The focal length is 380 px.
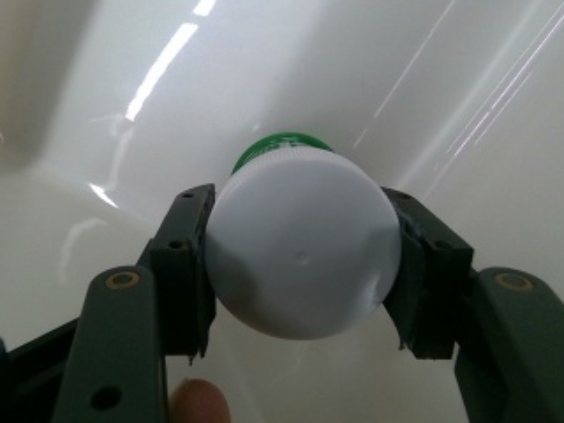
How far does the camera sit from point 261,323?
0.291ft

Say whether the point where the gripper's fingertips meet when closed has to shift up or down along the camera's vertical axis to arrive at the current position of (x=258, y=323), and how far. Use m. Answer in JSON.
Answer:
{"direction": "down", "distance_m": 0.018}

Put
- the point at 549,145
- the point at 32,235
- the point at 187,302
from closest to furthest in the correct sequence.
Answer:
1. the point at 187,302
2. the point at 32,235
3. the point at 549,145

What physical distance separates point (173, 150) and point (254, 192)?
0.226ft

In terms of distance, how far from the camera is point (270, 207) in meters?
0.08

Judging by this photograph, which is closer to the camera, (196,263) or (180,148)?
(196,263)

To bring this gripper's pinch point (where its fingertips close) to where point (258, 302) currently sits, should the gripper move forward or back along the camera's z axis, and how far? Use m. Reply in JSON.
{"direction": "back", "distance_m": 0.027}

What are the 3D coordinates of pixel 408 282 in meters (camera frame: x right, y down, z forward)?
(0.027, 0.015, 0.085)

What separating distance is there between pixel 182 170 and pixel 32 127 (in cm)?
5.6

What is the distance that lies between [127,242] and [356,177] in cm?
9.7

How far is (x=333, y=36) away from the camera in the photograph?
12.8 centimetres

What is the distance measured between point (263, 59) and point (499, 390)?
112 millimetres

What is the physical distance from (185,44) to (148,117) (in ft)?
0.09

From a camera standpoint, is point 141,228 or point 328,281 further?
point 141,228

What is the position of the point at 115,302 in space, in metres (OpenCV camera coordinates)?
(-0.029, 0.016, 0.065)

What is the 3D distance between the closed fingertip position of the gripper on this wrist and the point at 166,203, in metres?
0.06

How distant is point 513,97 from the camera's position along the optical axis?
0.452ft

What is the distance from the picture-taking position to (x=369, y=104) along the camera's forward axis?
0.448 ft

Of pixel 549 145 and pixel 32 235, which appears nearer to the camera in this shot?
pixel 32 235

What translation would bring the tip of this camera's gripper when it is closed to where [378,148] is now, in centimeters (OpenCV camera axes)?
(3.4, -3.0, 2.8)

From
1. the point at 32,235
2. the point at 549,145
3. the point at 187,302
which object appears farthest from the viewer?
the point at 549,145

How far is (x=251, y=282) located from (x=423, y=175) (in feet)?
0.29

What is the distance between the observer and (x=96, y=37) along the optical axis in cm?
12.4

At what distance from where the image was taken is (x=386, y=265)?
87 mm

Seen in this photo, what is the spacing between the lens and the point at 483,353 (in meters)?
0.07

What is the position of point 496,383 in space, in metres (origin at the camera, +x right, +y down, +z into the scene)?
(0.035, 0.028, 0.065)

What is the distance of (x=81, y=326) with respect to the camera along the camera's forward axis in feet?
0.19
